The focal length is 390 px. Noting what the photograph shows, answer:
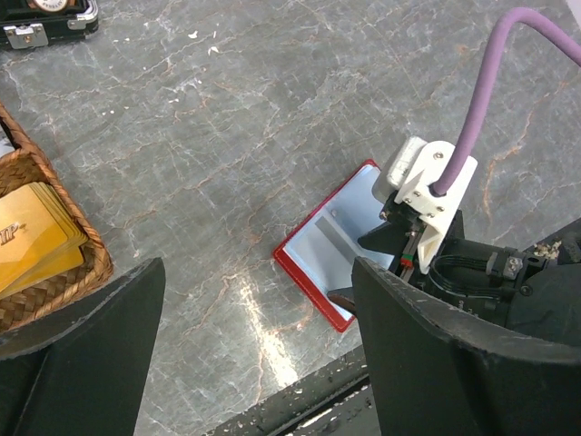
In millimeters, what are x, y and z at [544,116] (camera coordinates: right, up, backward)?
(347, 139, -561)

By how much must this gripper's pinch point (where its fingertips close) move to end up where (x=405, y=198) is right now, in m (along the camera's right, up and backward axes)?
(0.075, 0.030, -0.071)

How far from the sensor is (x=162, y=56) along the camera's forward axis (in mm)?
374

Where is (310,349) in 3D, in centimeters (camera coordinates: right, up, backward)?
(1.8, -12.2, -36.7)

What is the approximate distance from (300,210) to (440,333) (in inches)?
12.37

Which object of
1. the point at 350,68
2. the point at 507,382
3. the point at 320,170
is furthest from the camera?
the point at 350,68

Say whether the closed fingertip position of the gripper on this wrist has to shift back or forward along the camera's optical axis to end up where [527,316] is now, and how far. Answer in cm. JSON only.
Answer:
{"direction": "forward", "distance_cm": 3.8}

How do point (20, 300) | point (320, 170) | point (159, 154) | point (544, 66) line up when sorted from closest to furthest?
point (20, 300), point (159, 154), point (320, 170), point (544, 66)

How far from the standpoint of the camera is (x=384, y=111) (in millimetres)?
460

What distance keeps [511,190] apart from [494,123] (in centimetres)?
8.9

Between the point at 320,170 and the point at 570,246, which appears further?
the point at 320,170

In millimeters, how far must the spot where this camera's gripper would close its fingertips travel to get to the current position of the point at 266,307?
221

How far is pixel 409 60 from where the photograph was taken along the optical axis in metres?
0.492

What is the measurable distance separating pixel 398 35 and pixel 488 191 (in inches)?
8.65

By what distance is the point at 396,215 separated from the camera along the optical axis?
9.26 inches

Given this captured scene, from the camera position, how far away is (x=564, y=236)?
52.5 centimetres

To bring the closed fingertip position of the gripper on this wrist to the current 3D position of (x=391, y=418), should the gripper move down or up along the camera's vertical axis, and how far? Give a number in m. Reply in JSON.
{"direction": "down", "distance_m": 0.036}

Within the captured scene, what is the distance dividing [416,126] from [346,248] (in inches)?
7.11

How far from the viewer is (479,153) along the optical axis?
50.0cm

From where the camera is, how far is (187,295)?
1.104ft

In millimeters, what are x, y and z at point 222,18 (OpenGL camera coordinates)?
(-72, 209, -408)

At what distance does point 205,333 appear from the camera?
33.5cm

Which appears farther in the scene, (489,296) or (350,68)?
(350,68)

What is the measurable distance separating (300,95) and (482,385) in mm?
391

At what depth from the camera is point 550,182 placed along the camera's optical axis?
536 millimetres

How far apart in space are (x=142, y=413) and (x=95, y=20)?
33.3 centimetres

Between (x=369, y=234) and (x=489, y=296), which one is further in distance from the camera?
(x=369, y=234)
